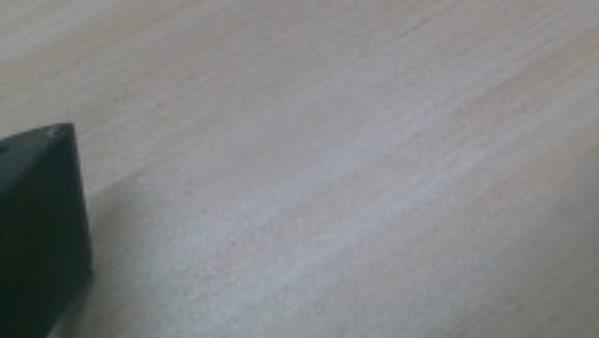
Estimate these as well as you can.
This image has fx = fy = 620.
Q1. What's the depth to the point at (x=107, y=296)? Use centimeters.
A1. 10.3

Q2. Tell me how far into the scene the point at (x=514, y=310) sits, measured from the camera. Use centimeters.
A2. 10.0

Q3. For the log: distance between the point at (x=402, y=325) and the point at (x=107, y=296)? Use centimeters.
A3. 4.7

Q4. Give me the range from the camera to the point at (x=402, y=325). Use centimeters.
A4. 9.9

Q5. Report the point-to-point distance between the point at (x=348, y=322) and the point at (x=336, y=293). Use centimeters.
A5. 0.5

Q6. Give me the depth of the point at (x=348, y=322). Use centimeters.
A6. 10.0

